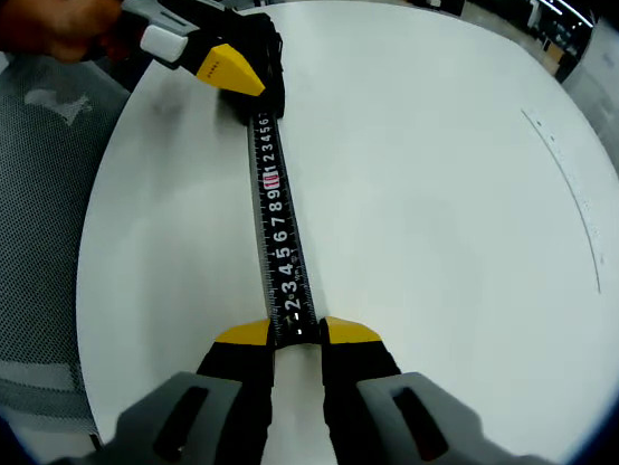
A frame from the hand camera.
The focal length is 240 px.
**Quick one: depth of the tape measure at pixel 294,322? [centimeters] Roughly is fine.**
11 cm

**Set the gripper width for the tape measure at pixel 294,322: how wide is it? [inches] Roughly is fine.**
1 in

